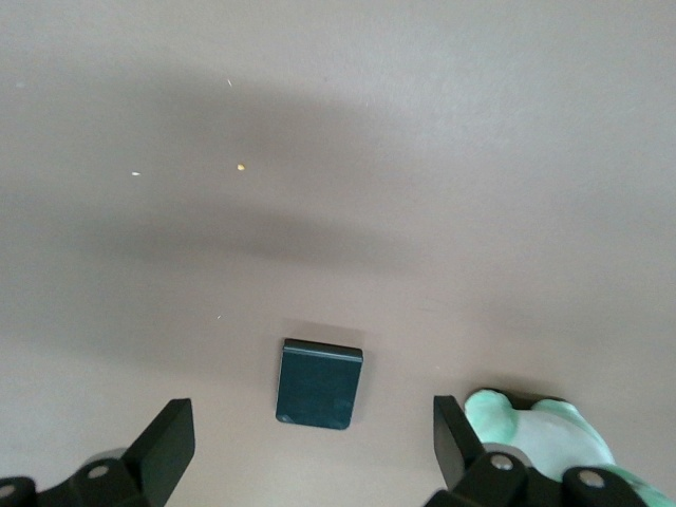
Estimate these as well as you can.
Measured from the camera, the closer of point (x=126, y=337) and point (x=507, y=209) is point (x=507, y=209).
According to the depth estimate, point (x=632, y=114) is 11.5in from the camera.
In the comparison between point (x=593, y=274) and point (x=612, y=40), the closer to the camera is point (x=612, y=40).
